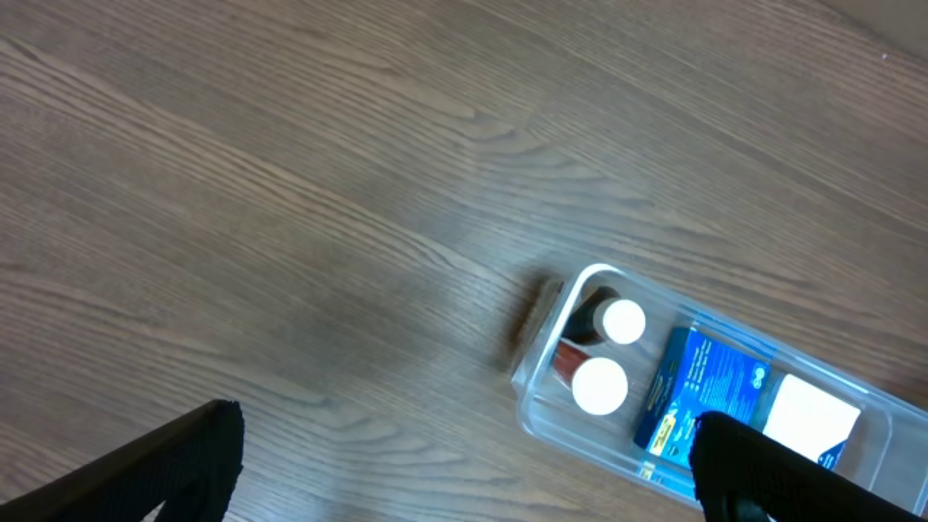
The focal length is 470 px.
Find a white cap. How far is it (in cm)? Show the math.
Pixel: (601, 382)
Opposite edges: (599, 357), (599, 413)
Size in the image = 413 - 357 = 56 px
True size ≈ 3.4 cm
Depth = focal length * true size / size in the image = 470 * 3.4 / 56 = 28.5 cm
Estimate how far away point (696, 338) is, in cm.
40.5
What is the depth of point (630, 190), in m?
0.435
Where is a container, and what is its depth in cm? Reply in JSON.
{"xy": [885, 457], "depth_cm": 38.6}
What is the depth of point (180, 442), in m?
0.076
